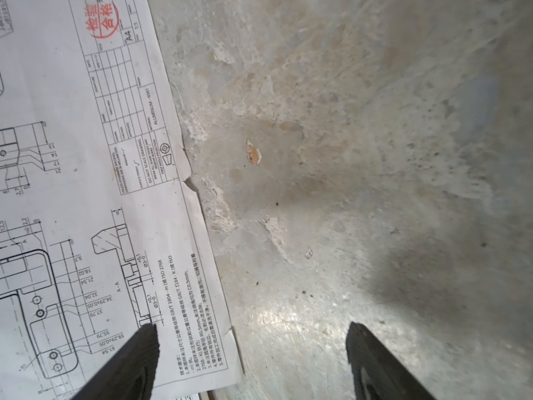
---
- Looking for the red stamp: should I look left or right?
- Left.
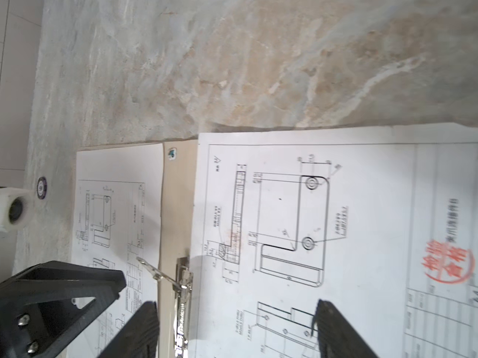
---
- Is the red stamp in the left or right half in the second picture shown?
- Right.
